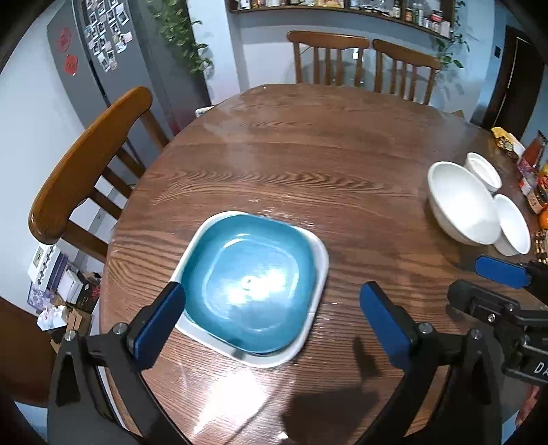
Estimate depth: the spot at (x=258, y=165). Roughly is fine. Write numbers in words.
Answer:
twelve inches
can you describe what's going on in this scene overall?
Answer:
a shiny brown wooden table sits in a room with wooden chairs around it, and a blue dish rests on a white one near the middle. more white dishes are on the right beside a black robot arm, and dark gripper fingers show at the bottom. there are shelves, some greenery and a grey surface with pictures stuck on it in the background.
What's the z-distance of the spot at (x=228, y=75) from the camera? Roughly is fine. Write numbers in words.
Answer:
forty-one inches
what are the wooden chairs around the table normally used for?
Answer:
they're for people to sit on, like when eating at the table.
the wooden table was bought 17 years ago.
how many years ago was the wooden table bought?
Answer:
it was bought 17 years ago.
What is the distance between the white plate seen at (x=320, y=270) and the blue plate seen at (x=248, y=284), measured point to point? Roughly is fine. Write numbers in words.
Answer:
three inches
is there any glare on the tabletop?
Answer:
yeah, the glossy wood has bright reflections, especially toward the bottom left.
